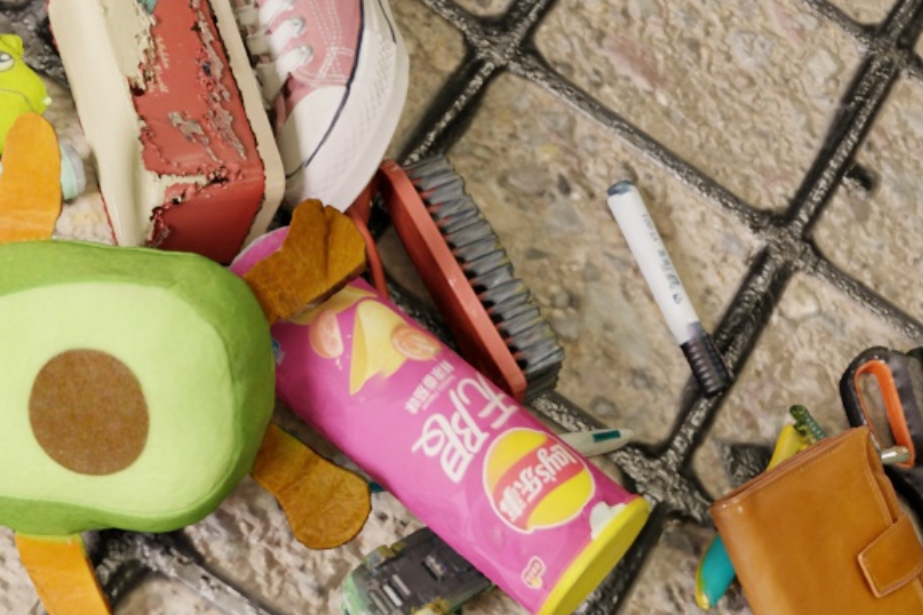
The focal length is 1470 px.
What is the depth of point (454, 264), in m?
0.695
